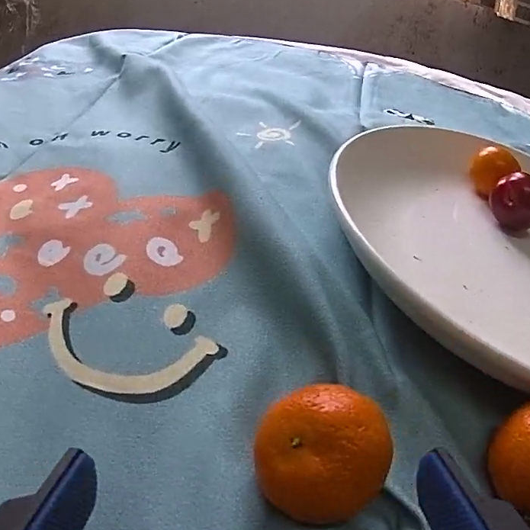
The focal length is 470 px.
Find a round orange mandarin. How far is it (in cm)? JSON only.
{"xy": [324, 453], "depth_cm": 13.1}
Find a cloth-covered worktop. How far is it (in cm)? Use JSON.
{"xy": [141, 529], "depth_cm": 13.6}
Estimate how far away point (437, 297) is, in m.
0.22
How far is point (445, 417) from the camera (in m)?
0.18
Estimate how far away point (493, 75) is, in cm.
92.1
